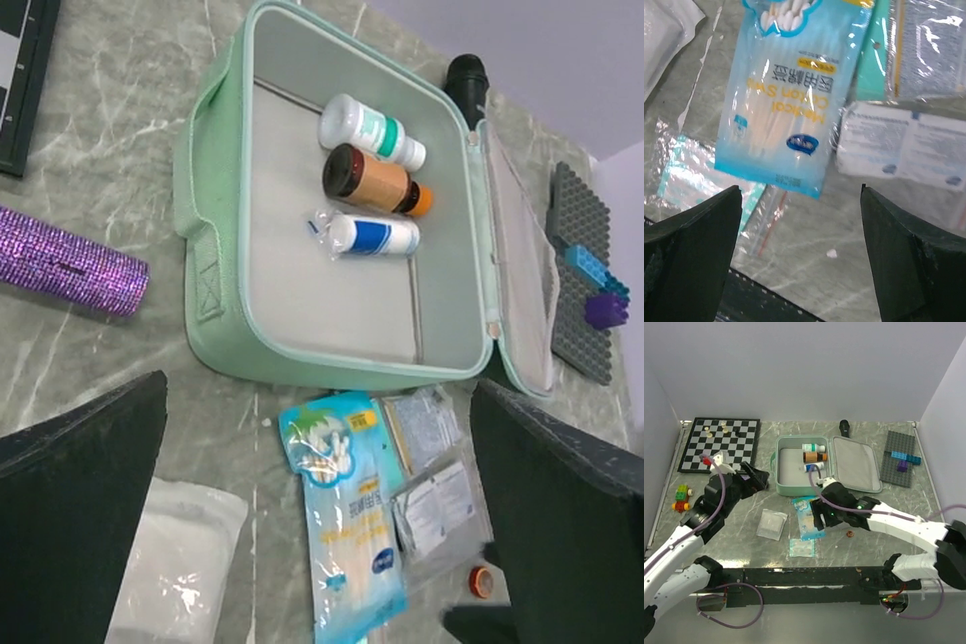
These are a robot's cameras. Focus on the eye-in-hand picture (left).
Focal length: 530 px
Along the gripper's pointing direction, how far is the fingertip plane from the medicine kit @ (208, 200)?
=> roughly 18.4 cm
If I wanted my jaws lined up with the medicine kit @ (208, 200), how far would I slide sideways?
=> 7.6 cm left
